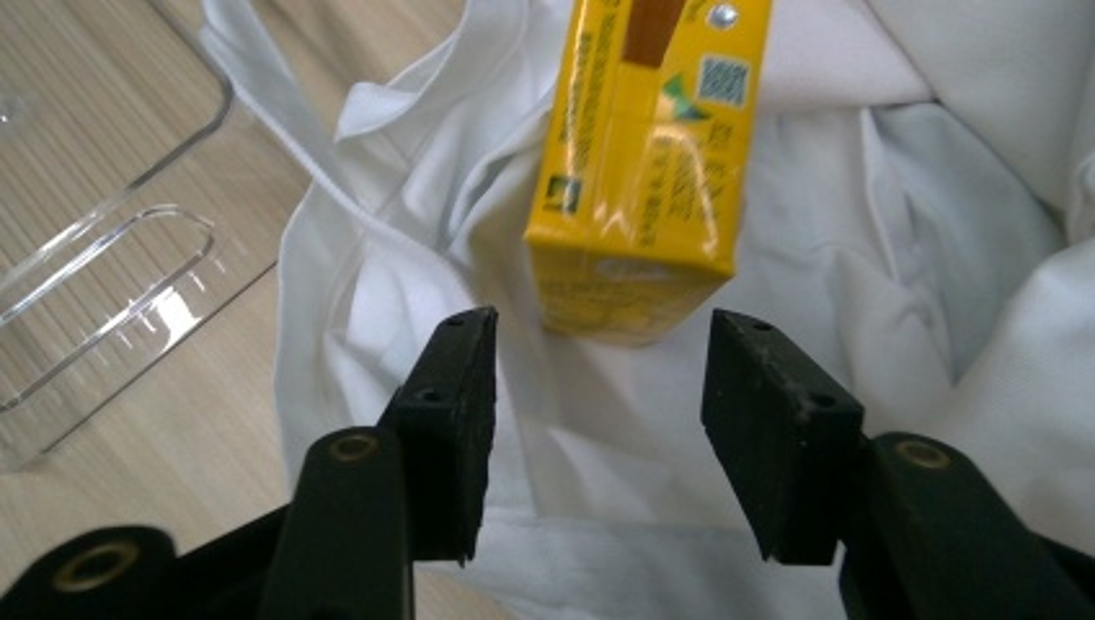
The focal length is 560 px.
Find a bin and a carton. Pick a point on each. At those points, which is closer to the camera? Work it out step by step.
Bin: at (104, 244), depth ~ 22.0 cm
Carton: at (652, 143), depth ~ 10.7 cm
Comparison: 10.7 < 22.0
Answer: carton
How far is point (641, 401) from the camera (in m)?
0.200
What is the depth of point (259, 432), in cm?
20.5
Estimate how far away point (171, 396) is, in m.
0.208
